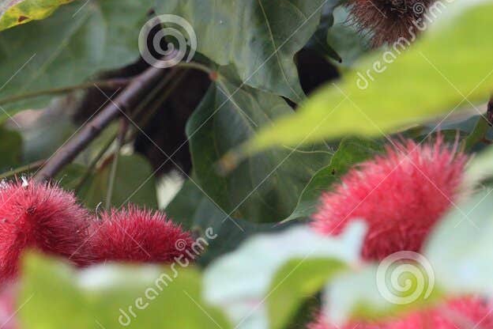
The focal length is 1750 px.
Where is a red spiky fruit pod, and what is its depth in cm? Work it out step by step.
Location: (395, 197)
Endpoints: (321, 232), (466, 160)
Span in the image = √((466 - 321)² + (232 - 160)²) = 162 px
Physical span ≈ 4.5 cm
Depth = focal length × physical span / span in the image = 1750 × 4.5 / 162 = 48.6 cm
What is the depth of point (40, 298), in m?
0.37
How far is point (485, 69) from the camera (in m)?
0.39
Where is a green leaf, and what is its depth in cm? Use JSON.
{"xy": [477, 51], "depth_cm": 38.3}
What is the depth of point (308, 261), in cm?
40.4
